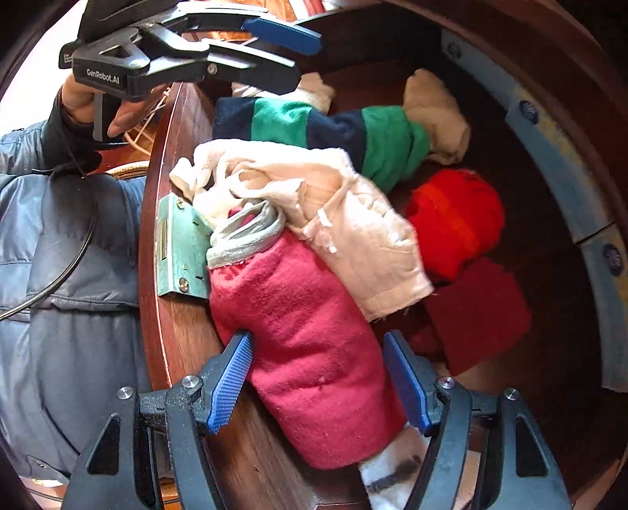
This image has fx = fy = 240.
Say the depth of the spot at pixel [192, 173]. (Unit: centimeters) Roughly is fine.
11
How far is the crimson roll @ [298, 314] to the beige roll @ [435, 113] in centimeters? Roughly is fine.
14
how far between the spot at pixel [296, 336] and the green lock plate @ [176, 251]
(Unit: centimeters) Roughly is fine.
7
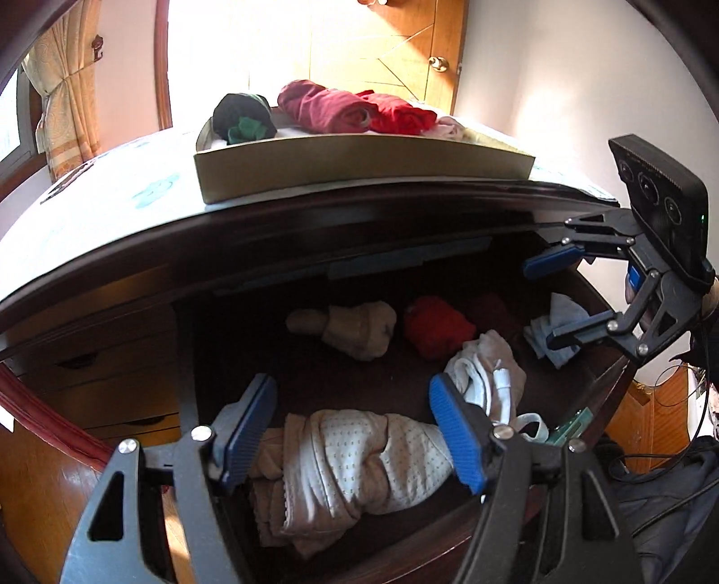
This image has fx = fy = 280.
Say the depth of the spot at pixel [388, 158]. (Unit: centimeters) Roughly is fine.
15
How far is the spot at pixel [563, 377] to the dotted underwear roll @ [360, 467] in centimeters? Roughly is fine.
25
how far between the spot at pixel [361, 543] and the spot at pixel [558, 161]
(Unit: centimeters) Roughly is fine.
110
